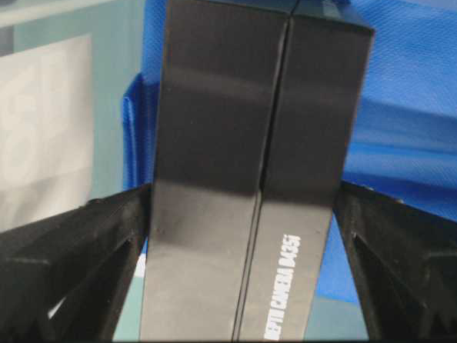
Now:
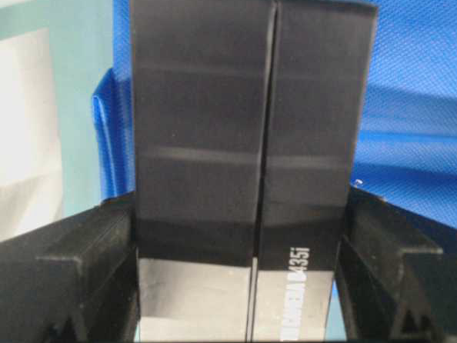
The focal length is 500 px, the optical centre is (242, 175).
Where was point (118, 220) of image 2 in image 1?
on the gripper
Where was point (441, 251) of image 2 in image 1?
on the gripper
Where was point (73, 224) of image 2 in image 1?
on the gripper
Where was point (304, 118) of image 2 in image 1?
moved
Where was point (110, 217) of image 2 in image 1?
on the gripper
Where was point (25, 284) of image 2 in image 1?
on the gripper
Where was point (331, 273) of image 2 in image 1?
moved
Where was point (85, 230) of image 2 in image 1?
on the gripper
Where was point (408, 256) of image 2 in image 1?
on the gripper
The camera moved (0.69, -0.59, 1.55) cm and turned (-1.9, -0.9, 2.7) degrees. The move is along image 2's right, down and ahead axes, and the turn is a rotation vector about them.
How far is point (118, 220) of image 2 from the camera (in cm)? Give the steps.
In image 1: it moves with the camera, so can't triangulate
Estimated depth ≈ 11.4 cm
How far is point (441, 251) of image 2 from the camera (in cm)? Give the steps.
In image 1: it moves with the camera, so can't triangulate
Estimated depth ≈ 9.2 cm
